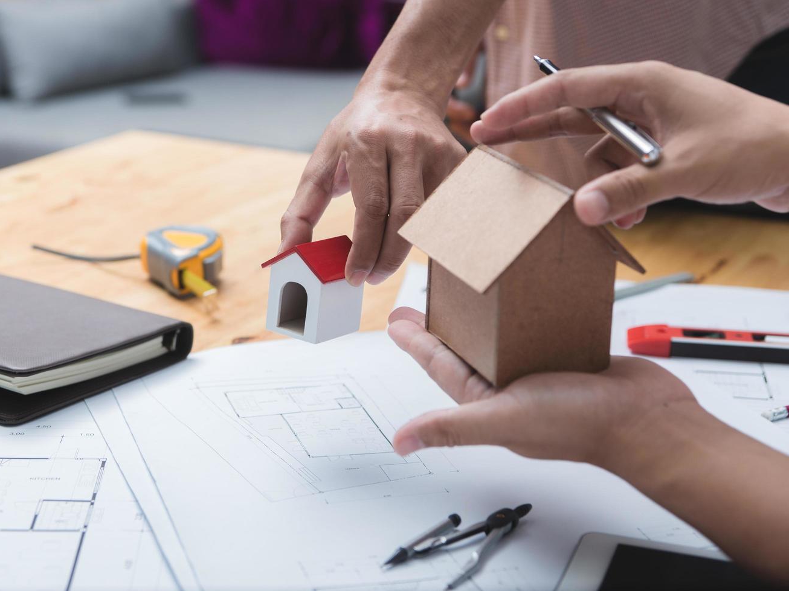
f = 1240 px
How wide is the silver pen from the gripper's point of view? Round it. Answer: 1 centimetre.
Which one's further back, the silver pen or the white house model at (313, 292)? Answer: The white house model.
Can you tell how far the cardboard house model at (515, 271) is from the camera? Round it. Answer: 65 centimetres.
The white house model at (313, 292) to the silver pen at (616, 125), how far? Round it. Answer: 22 centimetres.
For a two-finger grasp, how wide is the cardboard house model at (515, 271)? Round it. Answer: 11 centimetres.
